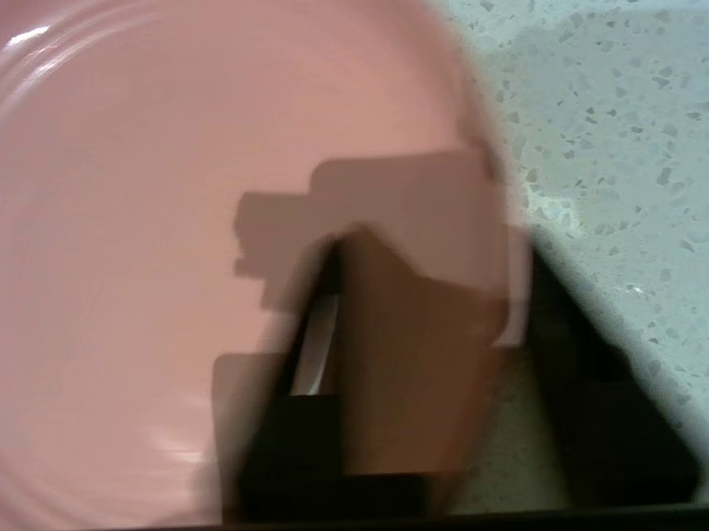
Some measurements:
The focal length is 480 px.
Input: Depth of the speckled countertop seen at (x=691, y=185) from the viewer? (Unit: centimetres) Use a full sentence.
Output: The speckled countertop seen at (x=691, y=185) lies at roughly 11.9 cm from the camera.
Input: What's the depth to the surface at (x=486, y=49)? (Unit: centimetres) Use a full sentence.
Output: In this image, the depth of the surface at (x=486, y=49) is roughly 13.6 cm.
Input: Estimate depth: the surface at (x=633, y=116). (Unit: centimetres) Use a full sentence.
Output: By my estimate, the surface at (x=633, y=116) is 12.4 cm from the camera.
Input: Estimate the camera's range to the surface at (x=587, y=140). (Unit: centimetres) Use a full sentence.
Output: The photo places the surface at (x=587, y=140) at a depth of 12.6 cm.
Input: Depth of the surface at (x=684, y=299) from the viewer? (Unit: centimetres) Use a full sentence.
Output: The z-distance from the camera to the surface at (x=684, y=299) is 11.6 cm.
